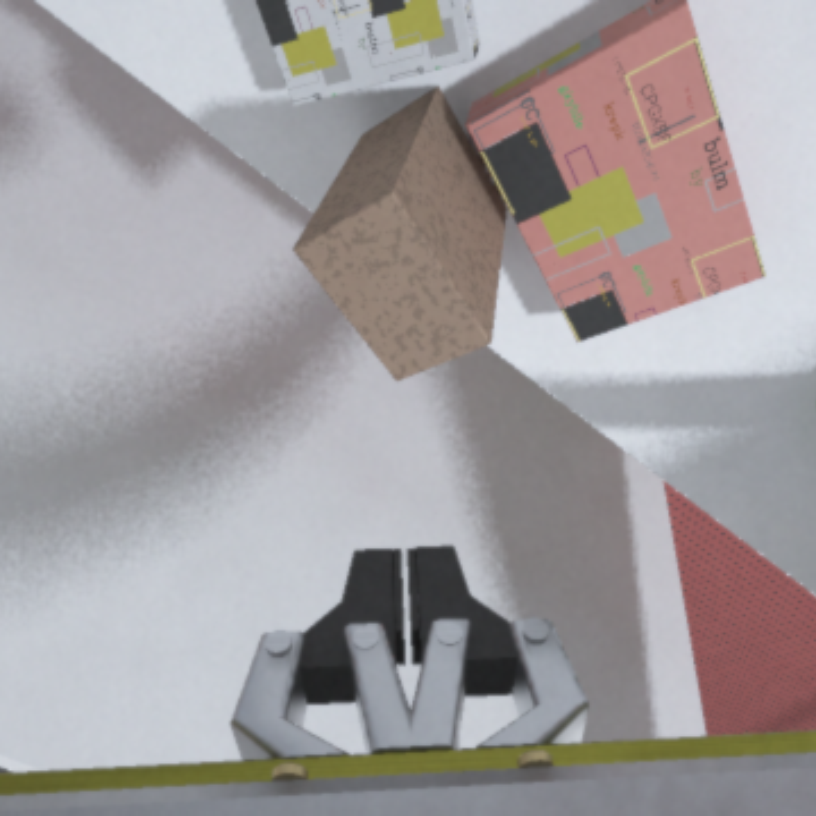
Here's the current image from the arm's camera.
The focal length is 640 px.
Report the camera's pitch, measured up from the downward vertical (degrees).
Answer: 43 degrees
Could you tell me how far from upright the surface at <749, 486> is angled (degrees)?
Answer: 90 degrees
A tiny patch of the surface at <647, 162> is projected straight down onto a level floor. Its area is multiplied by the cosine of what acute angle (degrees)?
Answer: 0 degrees
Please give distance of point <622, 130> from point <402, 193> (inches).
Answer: 4.8 inches
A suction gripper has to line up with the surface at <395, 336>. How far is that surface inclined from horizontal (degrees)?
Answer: 0 degrees
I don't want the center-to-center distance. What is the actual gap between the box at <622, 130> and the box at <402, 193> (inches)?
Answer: 0.3 inches
